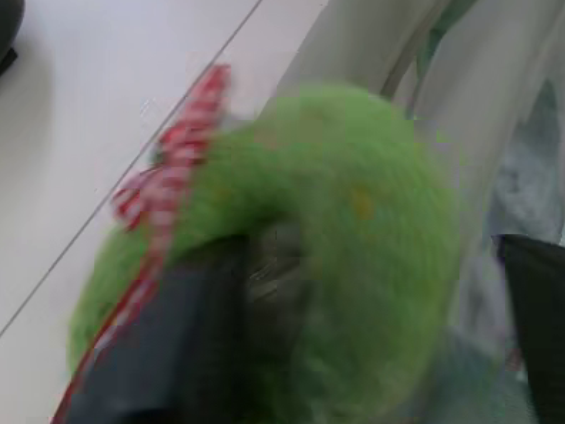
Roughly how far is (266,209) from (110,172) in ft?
0.911

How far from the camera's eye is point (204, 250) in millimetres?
87

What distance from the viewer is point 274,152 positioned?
86mm

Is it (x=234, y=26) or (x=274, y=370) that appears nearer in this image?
(x=274, y=370)

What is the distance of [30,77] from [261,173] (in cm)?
38.7

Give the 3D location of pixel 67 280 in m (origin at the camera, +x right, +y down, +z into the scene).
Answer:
(-0.113, 0.036, 0.306)

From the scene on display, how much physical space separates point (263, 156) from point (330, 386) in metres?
0.036

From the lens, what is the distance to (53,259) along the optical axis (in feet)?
1.039

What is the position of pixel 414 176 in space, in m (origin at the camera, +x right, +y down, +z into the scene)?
(0.019, -0.005, 0.079)

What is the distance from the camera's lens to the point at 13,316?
11.83 inches

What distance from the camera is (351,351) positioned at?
3.24 inches

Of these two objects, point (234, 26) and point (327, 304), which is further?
point (234, 26)

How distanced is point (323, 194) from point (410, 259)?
15mm

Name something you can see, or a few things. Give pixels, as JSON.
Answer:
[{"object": "plush", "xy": [308, 296]}, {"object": "red-and-white checked ribbon", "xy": [174, 162]}]

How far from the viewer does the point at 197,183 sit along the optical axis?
9.0cm

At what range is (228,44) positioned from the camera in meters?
0.392

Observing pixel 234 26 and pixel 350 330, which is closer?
pixel 350 330

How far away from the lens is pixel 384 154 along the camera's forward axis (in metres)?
0.079
